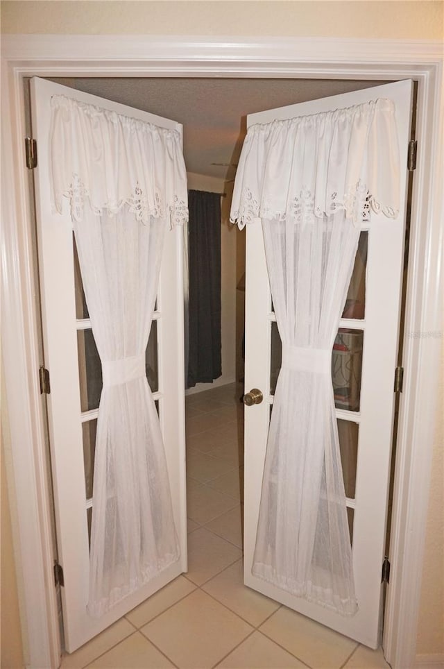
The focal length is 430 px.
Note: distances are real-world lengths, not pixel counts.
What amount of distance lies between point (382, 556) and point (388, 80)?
1.75 m

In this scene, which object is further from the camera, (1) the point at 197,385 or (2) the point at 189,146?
(1) the point at 197,385

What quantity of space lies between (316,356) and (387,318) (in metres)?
0.30

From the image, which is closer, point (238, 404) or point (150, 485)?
point (150, 485)

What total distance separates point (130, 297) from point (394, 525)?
1.37 metres

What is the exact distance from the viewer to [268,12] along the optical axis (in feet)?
4.29

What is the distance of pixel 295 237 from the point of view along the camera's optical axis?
1.70m

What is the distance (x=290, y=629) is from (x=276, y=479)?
0.66m

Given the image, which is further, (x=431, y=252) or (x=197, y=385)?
(x=197, y=385)

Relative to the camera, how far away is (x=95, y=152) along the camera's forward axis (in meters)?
1.61

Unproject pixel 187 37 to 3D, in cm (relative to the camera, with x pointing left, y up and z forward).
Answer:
(11, 91, 132)

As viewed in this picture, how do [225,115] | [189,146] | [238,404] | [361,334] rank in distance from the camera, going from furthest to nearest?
1. [238,404]
2. [189,146]
3. [225,115]
4. [361,334]

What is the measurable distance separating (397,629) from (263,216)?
169 centimetres

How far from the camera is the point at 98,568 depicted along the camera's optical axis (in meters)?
1.74

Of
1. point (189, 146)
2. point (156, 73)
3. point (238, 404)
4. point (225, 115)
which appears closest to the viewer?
point (156, 73)

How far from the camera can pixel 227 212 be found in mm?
5129

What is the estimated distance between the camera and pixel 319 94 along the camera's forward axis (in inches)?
74.2

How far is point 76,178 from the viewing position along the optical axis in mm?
1538

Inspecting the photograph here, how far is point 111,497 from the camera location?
178 centimetres

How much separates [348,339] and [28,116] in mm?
1428

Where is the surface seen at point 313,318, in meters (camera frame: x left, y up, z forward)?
(-0.36, 0.06, 1.68)

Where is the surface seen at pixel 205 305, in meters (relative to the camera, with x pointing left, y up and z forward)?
(0.18, 0.33, 4.86)

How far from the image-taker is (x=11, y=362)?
4.78 feet
